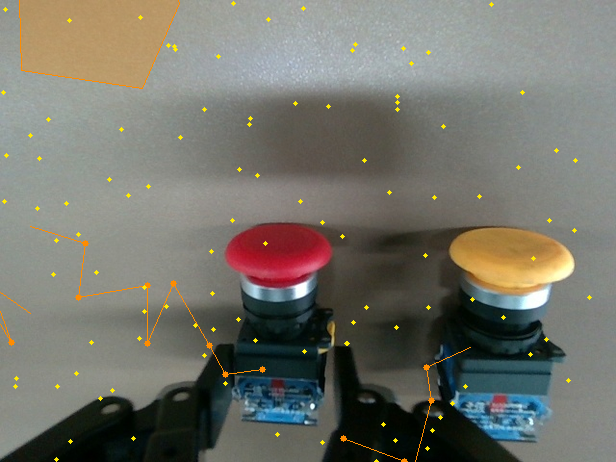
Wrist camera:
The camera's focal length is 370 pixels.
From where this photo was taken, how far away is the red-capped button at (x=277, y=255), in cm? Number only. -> 13.0
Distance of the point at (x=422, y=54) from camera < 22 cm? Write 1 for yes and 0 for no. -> 1
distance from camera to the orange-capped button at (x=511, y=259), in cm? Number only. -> 12.3
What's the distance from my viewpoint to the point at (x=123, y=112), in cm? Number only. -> 14.6
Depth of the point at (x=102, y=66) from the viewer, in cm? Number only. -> 14.1
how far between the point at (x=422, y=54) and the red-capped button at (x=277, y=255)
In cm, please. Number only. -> 8.7
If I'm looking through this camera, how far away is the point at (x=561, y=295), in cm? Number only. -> 15.4
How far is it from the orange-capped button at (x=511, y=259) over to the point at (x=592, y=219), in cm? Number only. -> 4.8
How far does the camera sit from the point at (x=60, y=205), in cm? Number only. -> 16.1
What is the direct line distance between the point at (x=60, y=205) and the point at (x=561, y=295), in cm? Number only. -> 21.8
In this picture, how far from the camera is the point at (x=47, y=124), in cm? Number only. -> 15.0
